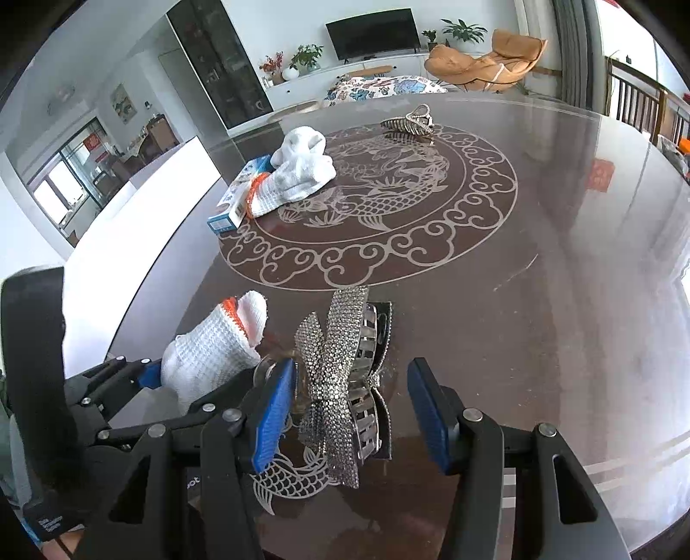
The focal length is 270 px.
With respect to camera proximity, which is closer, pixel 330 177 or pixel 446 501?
pixel 446 501

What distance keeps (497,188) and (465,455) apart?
24.0 centimetres

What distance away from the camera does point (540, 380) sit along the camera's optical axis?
0.12 metres

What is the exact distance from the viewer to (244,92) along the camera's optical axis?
7.702ft

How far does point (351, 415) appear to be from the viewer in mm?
101

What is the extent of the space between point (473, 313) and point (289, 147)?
297 millimetres

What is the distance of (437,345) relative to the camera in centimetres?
15.2

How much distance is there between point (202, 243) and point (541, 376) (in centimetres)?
37.3

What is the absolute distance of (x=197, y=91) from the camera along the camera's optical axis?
278.2 centimetres

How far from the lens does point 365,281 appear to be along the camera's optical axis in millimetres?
193

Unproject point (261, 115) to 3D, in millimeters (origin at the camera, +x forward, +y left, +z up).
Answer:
(2606, 1097, 2246)

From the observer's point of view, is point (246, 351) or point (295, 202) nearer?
point (246, 351)

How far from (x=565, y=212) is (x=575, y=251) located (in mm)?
51

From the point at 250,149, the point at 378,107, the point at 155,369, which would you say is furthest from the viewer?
the point at 250,149

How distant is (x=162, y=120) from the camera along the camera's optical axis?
8.626ft

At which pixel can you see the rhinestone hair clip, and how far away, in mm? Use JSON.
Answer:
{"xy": [340, 388], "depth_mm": 102}

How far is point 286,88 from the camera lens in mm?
2250

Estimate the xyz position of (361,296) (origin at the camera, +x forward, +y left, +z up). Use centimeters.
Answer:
(12.2, -0.6, 0.0)
